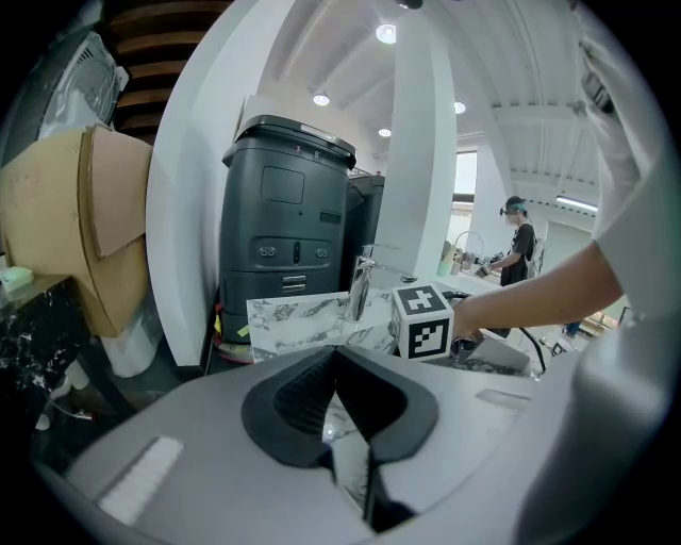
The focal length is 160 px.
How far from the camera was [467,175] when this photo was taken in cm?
425.5

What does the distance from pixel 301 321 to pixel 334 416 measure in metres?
0.20

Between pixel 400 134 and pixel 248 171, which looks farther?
pixel 400 134

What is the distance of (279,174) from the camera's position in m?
0.51

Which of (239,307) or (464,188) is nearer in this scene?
(239,307)

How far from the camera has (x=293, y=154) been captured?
19.98 inches

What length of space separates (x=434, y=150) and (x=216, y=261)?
132.1 cm

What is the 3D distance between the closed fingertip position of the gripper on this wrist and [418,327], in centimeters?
10.7

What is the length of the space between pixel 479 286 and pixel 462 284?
0.18 meters

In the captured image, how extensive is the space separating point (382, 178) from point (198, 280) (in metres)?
1.14

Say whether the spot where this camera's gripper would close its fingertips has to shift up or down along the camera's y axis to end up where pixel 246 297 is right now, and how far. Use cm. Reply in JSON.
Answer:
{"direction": "down", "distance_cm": 4.9}

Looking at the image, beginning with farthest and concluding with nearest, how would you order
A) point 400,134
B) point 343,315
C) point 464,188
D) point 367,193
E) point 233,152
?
point 464,188, point 367,193, point 400,134, point 233,152, point 343,315

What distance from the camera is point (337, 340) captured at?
29.9 centimetres

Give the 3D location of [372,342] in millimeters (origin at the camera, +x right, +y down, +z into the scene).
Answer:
(86, 174, 369)

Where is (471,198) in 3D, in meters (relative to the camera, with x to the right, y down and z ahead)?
(4.635, -2.523, 4.323)

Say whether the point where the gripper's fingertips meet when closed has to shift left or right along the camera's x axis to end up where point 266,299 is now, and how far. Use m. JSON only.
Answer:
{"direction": "left", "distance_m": 0.151}

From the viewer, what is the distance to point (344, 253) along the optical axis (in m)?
1.07

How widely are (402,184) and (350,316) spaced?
0.56 metres

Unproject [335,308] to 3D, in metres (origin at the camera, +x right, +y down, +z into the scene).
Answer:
(-0.005, 0.088, 0.375)

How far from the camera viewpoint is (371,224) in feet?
3.13

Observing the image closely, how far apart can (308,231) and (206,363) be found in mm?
713

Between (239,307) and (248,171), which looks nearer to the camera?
(248,171)

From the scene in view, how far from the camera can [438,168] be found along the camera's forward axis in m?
0.48

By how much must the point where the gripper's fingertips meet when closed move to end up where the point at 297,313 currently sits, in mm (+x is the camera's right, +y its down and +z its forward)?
(-94, 36, 218)

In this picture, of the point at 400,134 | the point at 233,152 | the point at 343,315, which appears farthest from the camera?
the point at 400,134

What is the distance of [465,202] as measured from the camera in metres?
4.57

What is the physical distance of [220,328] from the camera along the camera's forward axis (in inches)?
23.49
